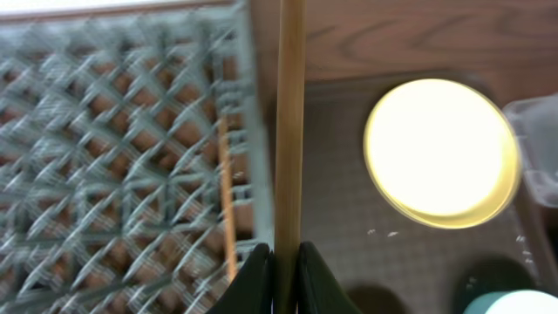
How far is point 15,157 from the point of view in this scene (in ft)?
1.05

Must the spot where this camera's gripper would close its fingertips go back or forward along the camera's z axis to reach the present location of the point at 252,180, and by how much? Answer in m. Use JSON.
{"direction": "forward", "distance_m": 0.232}

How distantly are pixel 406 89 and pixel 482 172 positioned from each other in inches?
5.42

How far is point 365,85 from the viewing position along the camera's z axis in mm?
375

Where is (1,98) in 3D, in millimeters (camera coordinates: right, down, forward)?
(-321, -68, 322)

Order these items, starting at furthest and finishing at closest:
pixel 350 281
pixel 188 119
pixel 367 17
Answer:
1. pixel 367 17
2. pixel 188 119
3. pixel 350 281

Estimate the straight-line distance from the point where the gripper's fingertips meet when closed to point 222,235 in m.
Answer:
0.24

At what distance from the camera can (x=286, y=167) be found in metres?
0.09

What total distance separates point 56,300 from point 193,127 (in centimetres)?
23.0

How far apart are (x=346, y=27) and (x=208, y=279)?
1.224ft

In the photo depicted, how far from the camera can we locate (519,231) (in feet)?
1.10

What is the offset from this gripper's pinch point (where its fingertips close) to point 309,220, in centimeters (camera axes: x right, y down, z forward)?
(3.4, 4.0, 23.5)

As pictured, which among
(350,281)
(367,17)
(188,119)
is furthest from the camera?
(367,17)

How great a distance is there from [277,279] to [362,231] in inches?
10.48

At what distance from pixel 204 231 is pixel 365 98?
0.26 m

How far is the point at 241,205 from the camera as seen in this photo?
324 millimetres

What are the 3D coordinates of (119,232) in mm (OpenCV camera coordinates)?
(-179, 83, 310)

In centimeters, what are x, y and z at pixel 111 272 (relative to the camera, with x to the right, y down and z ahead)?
(-18.3, 12.4, 30.1)

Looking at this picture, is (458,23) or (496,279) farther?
(458,23)

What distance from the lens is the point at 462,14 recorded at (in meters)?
0.41

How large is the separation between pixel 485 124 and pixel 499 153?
0.128 feet

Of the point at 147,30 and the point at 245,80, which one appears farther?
the point at 147,30

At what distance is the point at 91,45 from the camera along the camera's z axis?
363 mm

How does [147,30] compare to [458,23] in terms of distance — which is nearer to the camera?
[147,30]

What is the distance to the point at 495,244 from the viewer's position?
330 mm

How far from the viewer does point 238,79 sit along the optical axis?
1.168ft

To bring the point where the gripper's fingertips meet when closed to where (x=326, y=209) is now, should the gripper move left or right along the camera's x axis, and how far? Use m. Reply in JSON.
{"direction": "right", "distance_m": 0.054}
